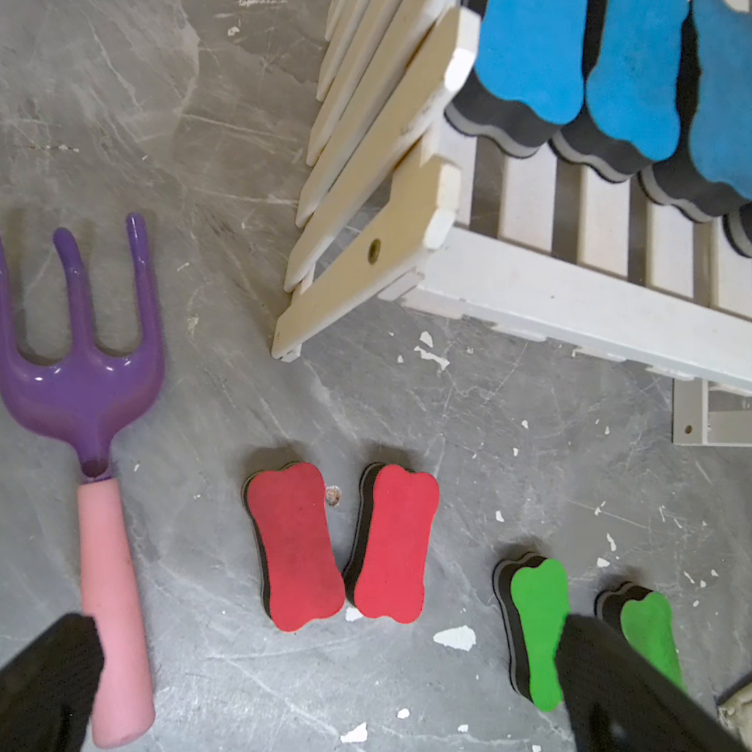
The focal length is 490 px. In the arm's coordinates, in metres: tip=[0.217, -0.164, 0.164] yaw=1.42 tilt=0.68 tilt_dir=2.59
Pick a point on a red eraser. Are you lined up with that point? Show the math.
Red eraser: at (285, 496)
Spot straight below the gripper: (225, 521)
Gap right in the picture ≈ 0.027 m
Gap up in the picture ≈ 0.013 m
Picture right, in the arm's axes = (cos(yaw), sin(yaw)) = (cos(1.42), sin(1.42)) = (0.150, 0.989)
Picture up, in the arm's axes = (-sin(yaw), cos(yaw)) = (-0.989, 0.150)
Move = gap right × picture right + gap up × picture up = 0.027 × (0.150, 0.989) + 0.013 × (-0.989, 0.150) = (-0.009, 0.029) m
Target = tip + move = (0.217, -0.164) + (-0.009, 0.029) = (0.208, -0.135) m
Distance to move = √((-0.009)² + 0.029²) = 0.030 m
Lined up (within 0.02 m)? 0.030 ≥ 0.02, so no
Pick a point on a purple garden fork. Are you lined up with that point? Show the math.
Purple garden fork: at (76, 399)
Spot straight below the gripper: (225, 521)
Gap right in the picture ≈ -0.070 m
Gap up in the picture ≈ 0.056 m
Picture right, in the arm's axes = (cos(yaw), sin(yaw)) = (cos(1.42), sin(1.42)) = (0.150, 0.989)
Picture up, in the arm's axes = (-sin(yaw), cos(yaw)) = (-0.989, 0.150)
Move = gap right × picture right + gap up × picture up = -0.070 × (0.150, 0.989) + 0.056 × (-0.989, 0.150) = (-0.066, -0.061) m
Target = tip + move = (0.217, -0.164) + (-0.066, -0.061) = (0.151, -0.225) m
Distance to move = √((-0.066)² + (-0.061)²) = 0.090 m
Lined up (within 0.02 m)? 0.090 ≥ 0.02, so no
